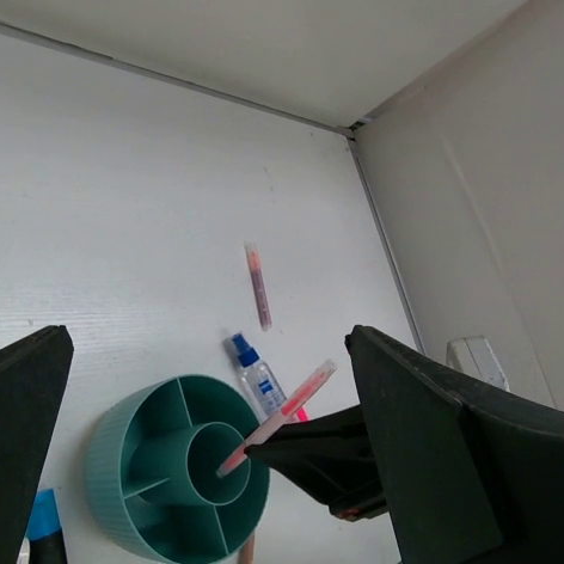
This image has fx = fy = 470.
| fingertips to the central cup at column 185, row 457 along approach axis | 3.7 cm |
| the round teal organizer at column 159, row 501 side relative to gripper (left/right) | left |
| sideways move to the central cup at column 185, row 457 | 2.6 cm left |
| the round teal organizer at column 159, row 501 z distance from camera | 38.9 cm |
